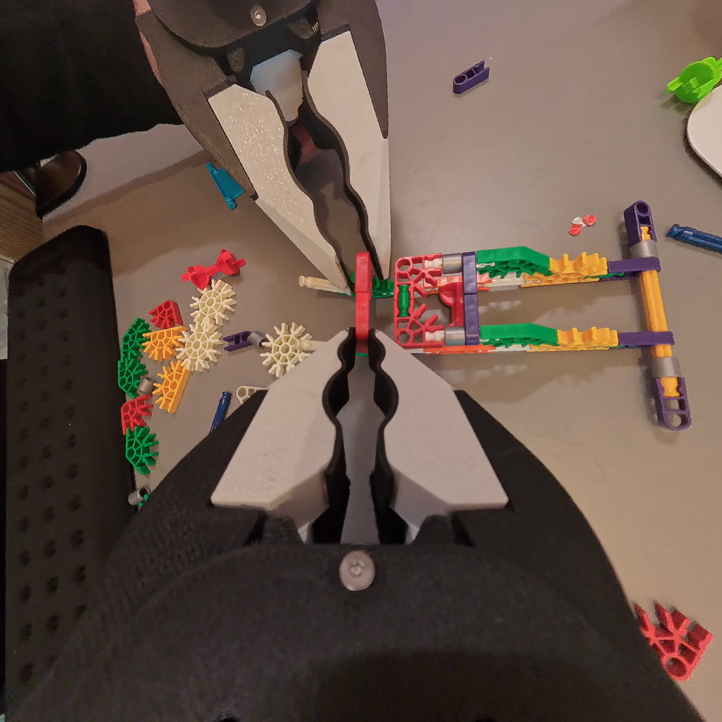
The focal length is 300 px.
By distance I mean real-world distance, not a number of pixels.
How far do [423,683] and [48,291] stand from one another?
36.9 cm

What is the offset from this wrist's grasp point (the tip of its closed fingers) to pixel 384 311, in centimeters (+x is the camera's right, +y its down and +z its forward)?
(1.4, -1.7, 4.3)

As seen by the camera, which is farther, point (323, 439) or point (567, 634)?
point (323, 439)

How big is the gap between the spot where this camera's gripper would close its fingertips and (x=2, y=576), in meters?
0.304

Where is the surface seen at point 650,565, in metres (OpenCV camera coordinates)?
(0.129, 0.091, 0.135)

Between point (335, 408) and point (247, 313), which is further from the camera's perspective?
point (247, 313)

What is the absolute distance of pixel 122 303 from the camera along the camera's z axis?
0.860 ft

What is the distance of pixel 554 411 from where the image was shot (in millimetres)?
158

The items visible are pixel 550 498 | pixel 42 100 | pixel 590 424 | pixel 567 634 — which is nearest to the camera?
pixel 567 634

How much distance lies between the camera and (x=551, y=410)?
0.519 ft

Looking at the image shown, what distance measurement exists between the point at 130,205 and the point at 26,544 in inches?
11.20

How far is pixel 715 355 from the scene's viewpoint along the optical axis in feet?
0.472

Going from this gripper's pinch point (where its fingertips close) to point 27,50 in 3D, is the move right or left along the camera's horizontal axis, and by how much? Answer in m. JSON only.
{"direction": "left", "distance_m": 0.188}

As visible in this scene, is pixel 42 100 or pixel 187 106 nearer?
pixel 187 106

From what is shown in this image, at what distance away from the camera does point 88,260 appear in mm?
264

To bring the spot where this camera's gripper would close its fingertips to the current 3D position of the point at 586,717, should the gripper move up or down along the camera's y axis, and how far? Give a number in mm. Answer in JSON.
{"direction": "down", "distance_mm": 58}

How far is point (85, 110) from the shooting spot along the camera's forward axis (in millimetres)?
202

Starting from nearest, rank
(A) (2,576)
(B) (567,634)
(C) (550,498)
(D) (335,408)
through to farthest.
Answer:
(B) (567,634), (C) (550,498), (D) (335,408), (A) (2,576)

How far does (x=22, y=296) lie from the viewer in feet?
0.881

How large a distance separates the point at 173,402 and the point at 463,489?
0.719 ft

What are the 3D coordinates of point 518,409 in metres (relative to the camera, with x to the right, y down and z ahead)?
(0.084, 0.026, 0.162)

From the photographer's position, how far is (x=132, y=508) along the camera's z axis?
8.26 inches

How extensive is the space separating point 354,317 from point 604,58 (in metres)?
0.224

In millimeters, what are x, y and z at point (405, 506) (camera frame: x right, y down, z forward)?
(10, 34, 71)

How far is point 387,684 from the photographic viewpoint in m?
0.039

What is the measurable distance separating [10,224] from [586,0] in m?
0.783

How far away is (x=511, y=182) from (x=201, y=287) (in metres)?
0.228
